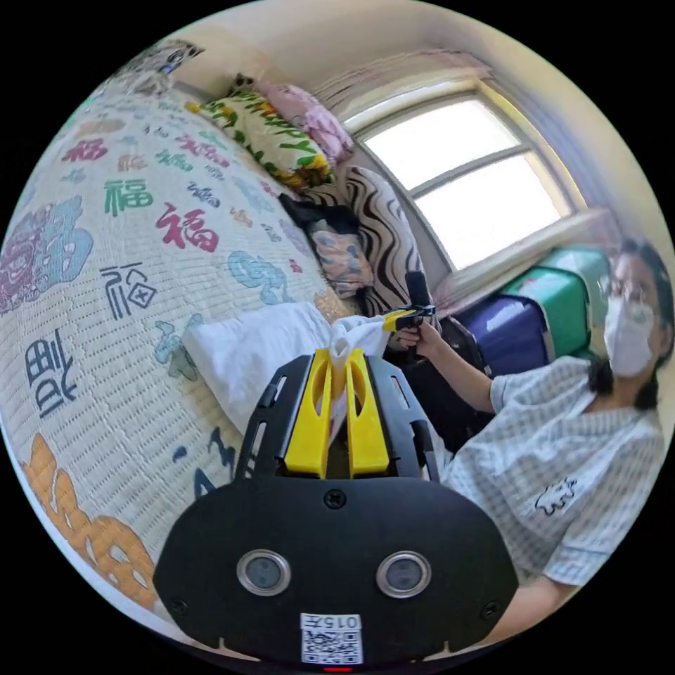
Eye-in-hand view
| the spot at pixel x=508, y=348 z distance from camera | 58.2 cm |
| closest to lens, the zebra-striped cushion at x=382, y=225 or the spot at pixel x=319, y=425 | the spot at pixel x=319, y=425 |
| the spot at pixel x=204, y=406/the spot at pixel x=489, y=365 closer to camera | the spot at pixel x=204, y=406 |
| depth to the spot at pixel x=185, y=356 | 16.1 cm |
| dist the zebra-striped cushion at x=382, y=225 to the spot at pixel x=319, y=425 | 78.3 cm |
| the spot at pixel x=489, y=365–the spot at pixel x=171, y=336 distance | 86.6 cm |
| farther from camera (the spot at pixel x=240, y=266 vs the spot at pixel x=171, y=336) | the spot at pixel x=240, y=266 |
